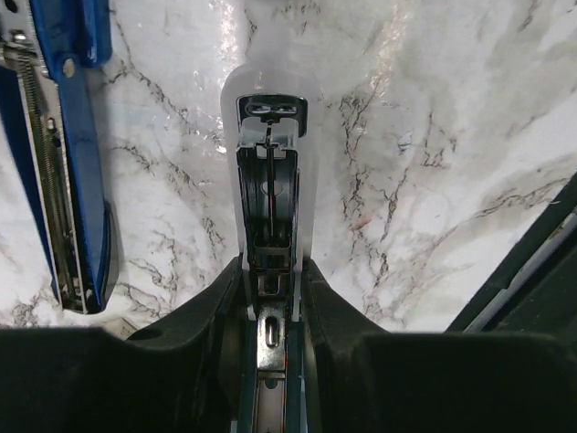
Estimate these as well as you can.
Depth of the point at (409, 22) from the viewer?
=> 127 millimeters
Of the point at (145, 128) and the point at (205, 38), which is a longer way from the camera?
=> the point at (145, 128)
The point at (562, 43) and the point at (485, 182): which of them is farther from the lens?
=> the point at (485, 182)
